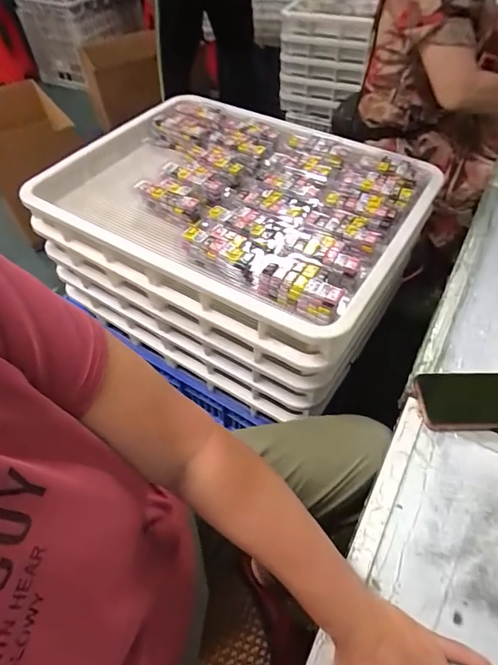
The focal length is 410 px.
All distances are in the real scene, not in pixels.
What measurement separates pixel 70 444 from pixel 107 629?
4.61 inches

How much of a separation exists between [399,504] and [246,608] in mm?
260

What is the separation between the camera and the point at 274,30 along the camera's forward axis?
1422 mm

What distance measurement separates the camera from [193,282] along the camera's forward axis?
1.928 feet

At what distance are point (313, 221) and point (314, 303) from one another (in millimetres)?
163

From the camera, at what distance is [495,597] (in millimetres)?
416

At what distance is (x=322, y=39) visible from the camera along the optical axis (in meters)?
1.156

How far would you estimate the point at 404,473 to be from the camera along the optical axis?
0.498 m

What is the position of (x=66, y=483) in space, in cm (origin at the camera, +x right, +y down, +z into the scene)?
(-10.5, 8.6, 23.7)

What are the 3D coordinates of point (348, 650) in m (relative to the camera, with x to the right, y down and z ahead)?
(0.087, 0.277, 0.362)

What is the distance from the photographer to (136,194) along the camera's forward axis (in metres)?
0.757

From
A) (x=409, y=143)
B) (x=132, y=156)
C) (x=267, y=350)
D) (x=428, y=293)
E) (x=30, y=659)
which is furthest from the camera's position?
(x=428, y=293)

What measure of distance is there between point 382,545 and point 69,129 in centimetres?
183.5

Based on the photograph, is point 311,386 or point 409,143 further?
point 409,143

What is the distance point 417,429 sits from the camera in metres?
0.531

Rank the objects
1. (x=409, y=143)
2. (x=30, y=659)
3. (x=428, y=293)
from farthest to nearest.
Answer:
(x=428, y=293), (x=409, y=143), (x=30, y=659)

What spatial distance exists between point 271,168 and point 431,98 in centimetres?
40.4

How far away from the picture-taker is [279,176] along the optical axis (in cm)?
73.9

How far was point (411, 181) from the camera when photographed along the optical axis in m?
0.736

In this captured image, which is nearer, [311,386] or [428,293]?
[311,386]

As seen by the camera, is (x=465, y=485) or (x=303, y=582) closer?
(x=303, y=582)

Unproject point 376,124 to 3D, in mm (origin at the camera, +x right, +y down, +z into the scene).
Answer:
(302, -490, 979)

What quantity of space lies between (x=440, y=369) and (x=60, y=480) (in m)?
0.514
